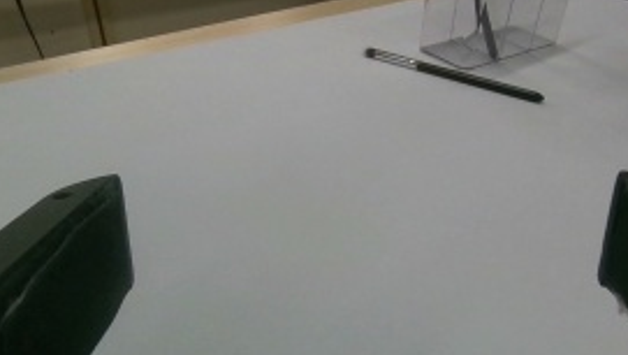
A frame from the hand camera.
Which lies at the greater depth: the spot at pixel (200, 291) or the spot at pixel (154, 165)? the spot at pixel (154, 165)
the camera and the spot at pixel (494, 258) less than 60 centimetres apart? yes
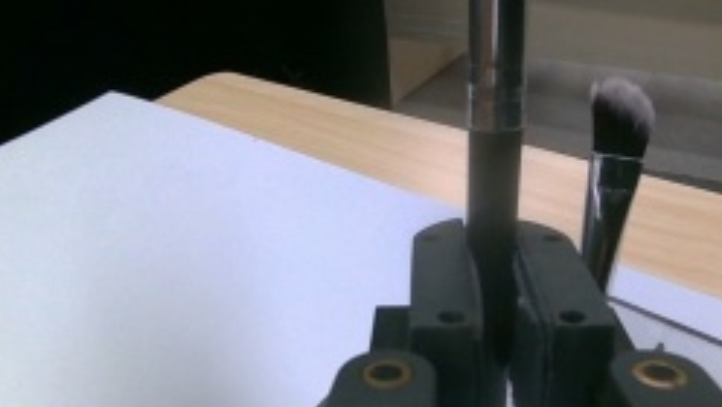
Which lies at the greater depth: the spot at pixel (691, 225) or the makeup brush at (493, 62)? the spot at pixel (691, 225)
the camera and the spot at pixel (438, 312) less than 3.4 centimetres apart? no
